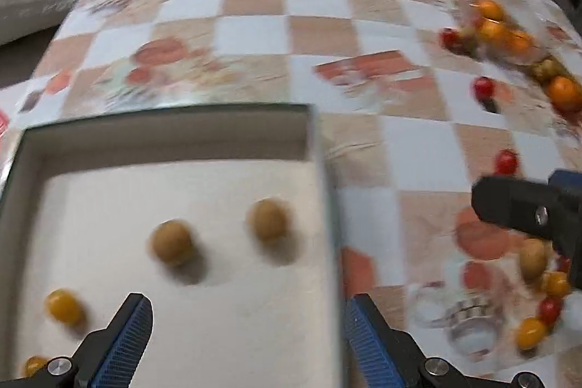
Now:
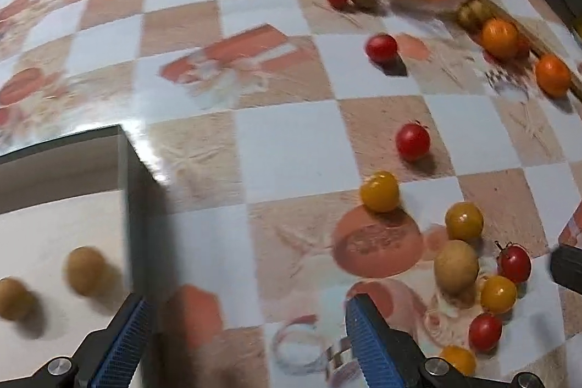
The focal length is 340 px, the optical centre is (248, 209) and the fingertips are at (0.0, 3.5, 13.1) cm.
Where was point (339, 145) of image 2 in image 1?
[455, 157]
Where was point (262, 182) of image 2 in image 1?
[404, 175]
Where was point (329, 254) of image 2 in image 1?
[450, 237]
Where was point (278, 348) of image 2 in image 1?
[416, 304]
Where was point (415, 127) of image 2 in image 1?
[509, 153]
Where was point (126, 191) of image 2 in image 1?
[325, 159]
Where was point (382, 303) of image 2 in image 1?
[483, 279]
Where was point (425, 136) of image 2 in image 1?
[514, 161]
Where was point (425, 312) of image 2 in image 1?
[510, 291]
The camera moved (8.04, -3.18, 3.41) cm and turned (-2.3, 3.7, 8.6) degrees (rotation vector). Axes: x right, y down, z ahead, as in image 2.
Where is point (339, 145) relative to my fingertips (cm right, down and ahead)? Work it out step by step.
Match in image 1: (455, 157)
Lens distortion: too large to triangulate
Depth by eye ≈ 19.3 cm
Right of the camera ≈ 5.3 cm
Down from the camera ≈ -3.8 cm
From the fingertips = (right, down, depth) - fingertips = (5.3, -3.8, 19.3) - (0.0, 3.5, 13.1) = (5.3, -7.3, 6.2) cm
Between the fingers? no
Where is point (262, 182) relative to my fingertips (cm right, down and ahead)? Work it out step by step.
Match in image 1: (404, 175)
Lens distortion: too large to triangulate
Depth by eye ≈ 18.6 cm
Right of the camera = (x - centre x) * depth / focal length = (262 - 248) * 18.6 / 340 = 0.8 cm
Down from the camera = (y - centre y) * depth / focal length = (182 - 209) * 18.6 / 340 = -1.5 cm
From the fingertips = (right, down, depth) - fingertips = (0.8, -1.5, 18.6) - (0.0, 3.5, 13.1) = (0.8, -5.0, 5.5) cm
Between the fingers? no
